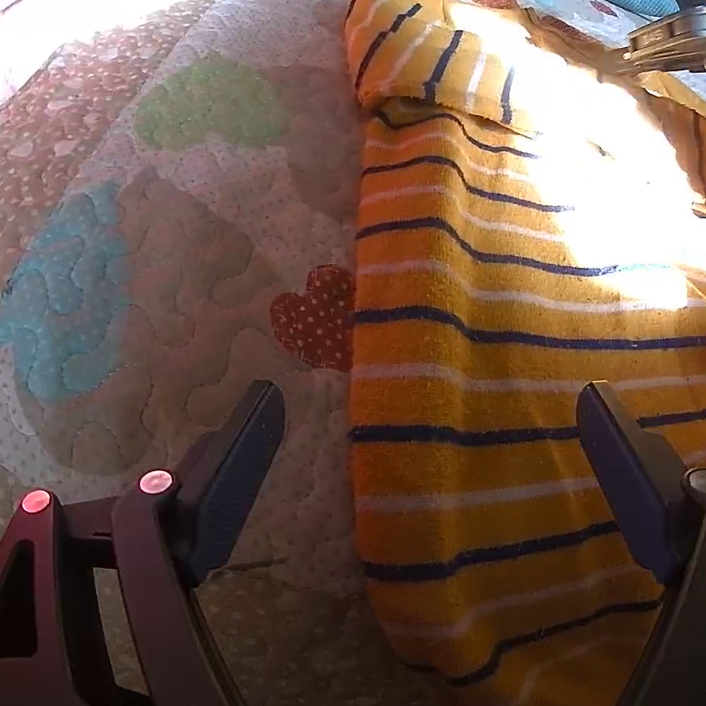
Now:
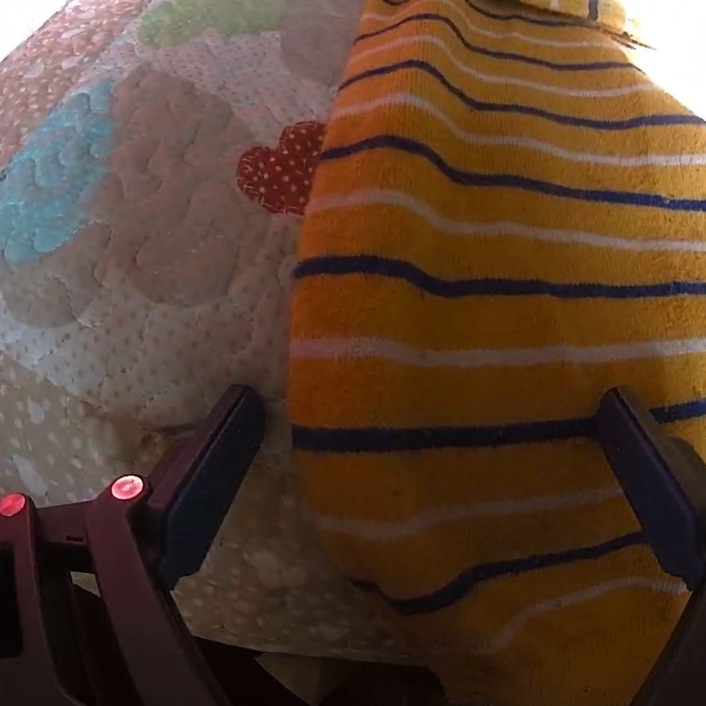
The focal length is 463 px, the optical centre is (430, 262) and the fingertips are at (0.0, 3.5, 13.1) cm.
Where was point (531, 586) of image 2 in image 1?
[542, 648]
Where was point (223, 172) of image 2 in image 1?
[258, 320]
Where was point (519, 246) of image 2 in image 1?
[524, 399]
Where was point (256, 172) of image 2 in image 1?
[291, 323]
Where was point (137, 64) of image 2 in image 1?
[140, 166]
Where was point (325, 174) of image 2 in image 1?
[363, 337]
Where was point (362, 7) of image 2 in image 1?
[363, 130]
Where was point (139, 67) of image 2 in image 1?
[143, 171]
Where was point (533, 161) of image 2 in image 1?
[530, 315]
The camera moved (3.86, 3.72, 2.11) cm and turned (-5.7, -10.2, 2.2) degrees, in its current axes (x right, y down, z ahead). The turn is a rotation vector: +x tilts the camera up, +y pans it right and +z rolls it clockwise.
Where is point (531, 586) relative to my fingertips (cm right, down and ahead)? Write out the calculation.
Same point in image 1: (542, 648)
Lens distortion: too large to triangulate
Depth by eye ≈ 10.0 cm
Right of the camera ≈ 2.7 cm
Down from the camera ≈ 8.7 cm
Offset = (right, down, depth) - fingertips = (2.7, 8.7, 10.0) - (0.0, 3.5, 13.1) = (2.7, 5.2, -3.1) cm
Would closing now pinch that exact spot? no
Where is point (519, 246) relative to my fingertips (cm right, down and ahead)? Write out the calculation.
Same point in image 1: (524, 399)
Lens distortion: small
With the camera's turn undone = (524, 399) rotated by (5.7, 10.2, -2.2) degrees = (615, 351)
Shift in y = 351 - 246 = 105 px
Pixels from centre = 351 - 262 = 89 px
Depth = (focal length × move down - pixels from centre × move ahead) / shift = (463 × 3.72 - 89 × 2.11) / 105 = (1722.36 - 187.79) / 105 = 1534.57 / 105 = 14.6 cm
Right of the camera = (x - centre x) × depth / focal length = (519 - 430) × 14.6 / 463 = 2.8 cm
Down from the camera = (y - centre y) × depth / focal length = (246 - 262) × 14.6 / 463 = -0.5 cm
Offset = (right, down, depth) - fingertips = (2.8, -0.5, 14.6) - (0.0, 3.5, 13.1) = (2.8, -4.0, 1.5) cm
Would closing now pinch that exact spot? no
